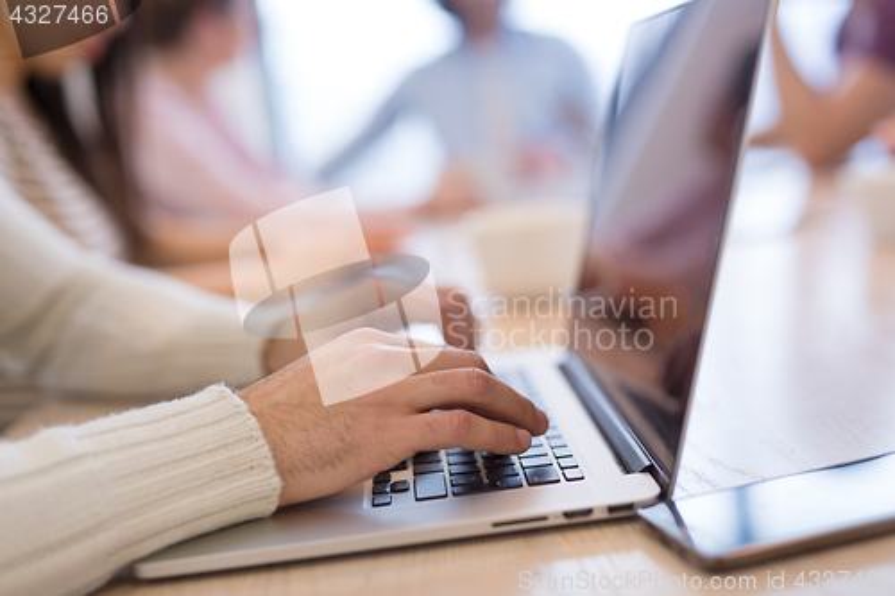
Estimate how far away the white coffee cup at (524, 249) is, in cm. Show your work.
Endpoints: (462, 225), (585, 225)
Physical size ≈ 16.0 cm
Size in the image = 585 − 462 = 123 px
Focal length ≈ 570 px
Distance from the camera = focal length × physical size ÷ size in the image = 570 × 16.0 ÷ 123 = 74.1 cm
